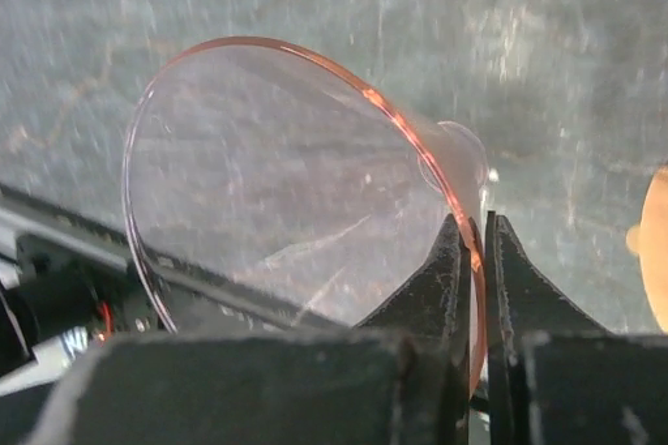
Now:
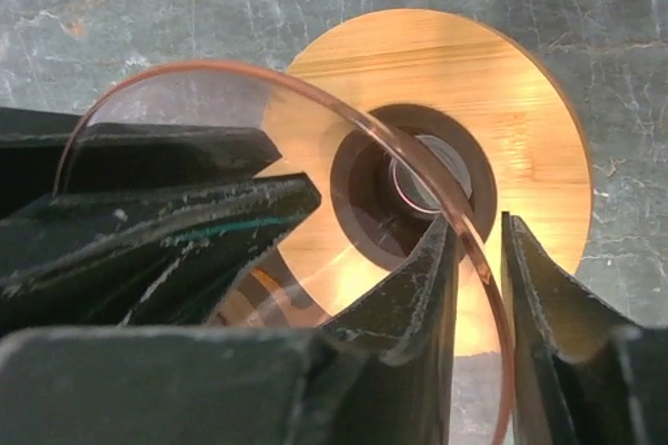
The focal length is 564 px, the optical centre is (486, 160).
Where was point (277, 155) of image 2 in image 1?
moved
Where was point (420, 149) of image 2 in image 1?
moved
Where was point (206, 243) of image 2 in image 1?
moved
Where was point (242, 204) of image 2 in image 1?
moved
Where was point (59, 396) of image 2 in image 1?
on the gripper
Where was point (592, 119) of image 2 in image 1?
out of view
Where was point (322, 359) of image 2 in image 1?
on the gripper
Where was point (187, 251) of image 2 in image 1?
moved
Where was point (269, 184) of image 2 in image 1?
moved
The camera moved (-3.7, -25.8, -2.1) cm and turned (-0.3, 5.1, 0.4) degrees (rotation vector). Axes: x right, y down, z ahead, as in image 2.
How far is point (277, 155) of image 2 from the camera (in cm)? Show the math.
Same point in image 1: it moved, so can't triangulate
Estimated depth ≈ 17.2 cm
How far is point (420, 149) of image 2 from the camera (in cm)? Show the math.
Same point in image 1: it moved, so can't triangulate
Estimated depth ≈ 17.7 cm
